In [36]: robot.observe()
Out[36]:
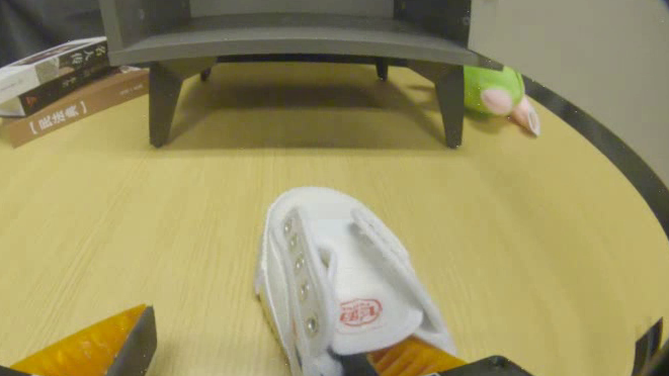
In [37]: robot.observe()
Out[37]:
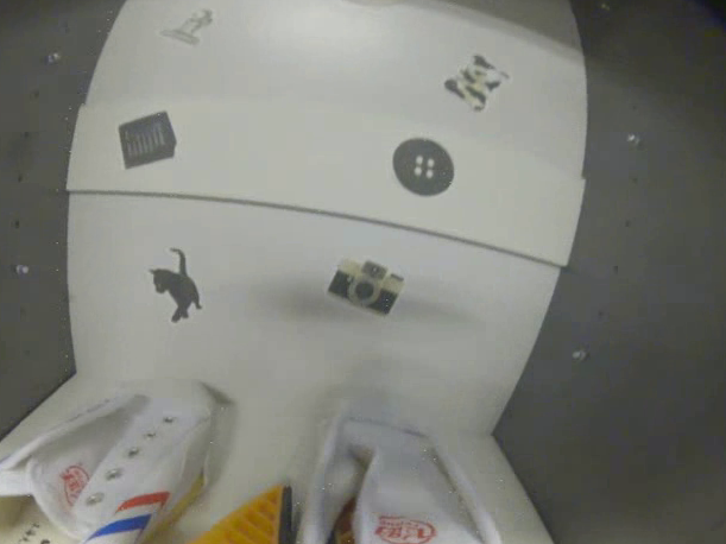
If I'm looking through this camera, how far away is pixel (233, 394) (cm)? Maybe 23.4 centimetres.
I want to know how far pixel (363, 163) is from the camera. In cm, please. Estimated at 21.9 centimetres.
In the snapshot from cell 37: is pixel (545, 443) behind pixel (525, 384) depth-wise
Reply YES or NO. NO
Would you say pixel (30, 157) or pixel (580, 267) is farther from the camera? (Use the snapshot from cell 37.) I think pixel (580, 267).
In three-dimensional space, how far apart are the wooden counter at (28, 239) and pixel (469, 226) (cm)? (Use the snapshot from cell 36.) 37.9 centimetres or so.
